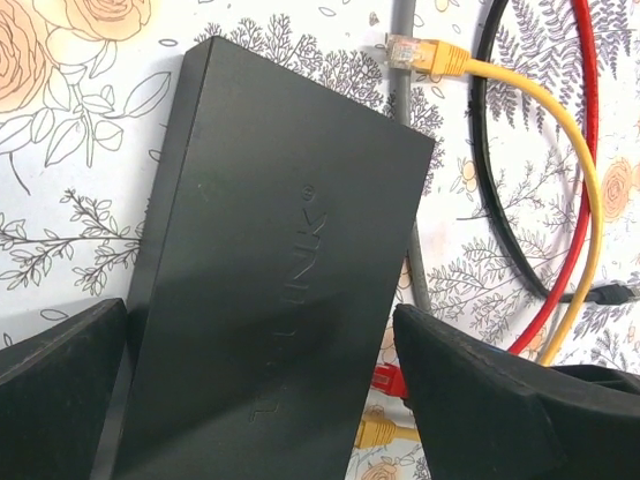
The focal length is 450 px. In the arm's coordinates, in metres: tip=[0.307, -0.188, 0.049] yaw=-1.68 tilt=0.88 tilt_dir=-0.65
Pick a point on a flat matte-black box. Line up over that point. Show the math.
Flat matte-black box: pixel (262, 265)
Spot straight below the gripper: (260, 312)
Error right in the picture ≈ -0.001 m
Error up in the picture ≈ 0.016 m
Picture right, in the arm's axes = (cos(yaw), sin(yaw)) = (cos(-1.68), sin(-1.68)) = (-0.109, -0.994)
Picture up, in the arm's axes = (-sin(yaw), cos(yaw)) = (0.994, -0.109)
Move = error right × picture right + error up × picture up = -0.001 × (-0.109, -0.994) + 0.016 × (0.994, -0.109) = (0.016, -0.001) m
New position = tip + move = (0.307, -0.188) + (0.016, -0.001) = (0.323, -0.189) m
Distance to move = √(0.016² + (-0.001)²) = 0.016 m
Lined up already (within 0.02 m)? 0.016 < 0.02, so yes
